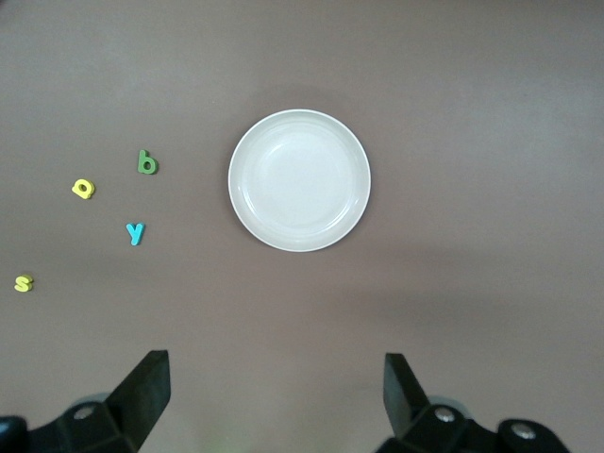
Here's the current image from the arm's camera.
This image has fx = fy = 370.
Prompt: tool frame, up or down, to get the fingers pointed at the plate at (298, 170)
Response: Up.

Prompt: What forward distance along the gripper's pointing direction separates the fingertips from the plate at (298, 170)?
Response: Approx. 376 millimetres.

